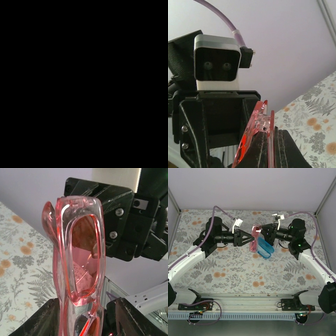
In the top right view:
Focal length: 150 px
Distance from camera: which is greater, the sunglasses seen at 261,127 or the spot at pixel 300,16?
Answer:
the spot at pixel 300,16
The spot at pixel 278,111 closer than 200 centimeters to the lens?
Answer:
yes
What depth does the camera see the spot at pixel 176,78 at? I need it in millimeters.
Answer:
251 millimeters
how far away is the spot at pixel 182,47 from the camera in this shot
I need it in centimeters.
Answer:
21.8 centimeters
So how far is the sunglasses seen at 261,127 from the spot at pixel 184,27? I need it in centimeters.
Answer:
68.0 centimeters
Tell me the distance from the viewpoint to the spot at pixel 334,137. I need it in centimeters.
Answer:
44.5 centimeters
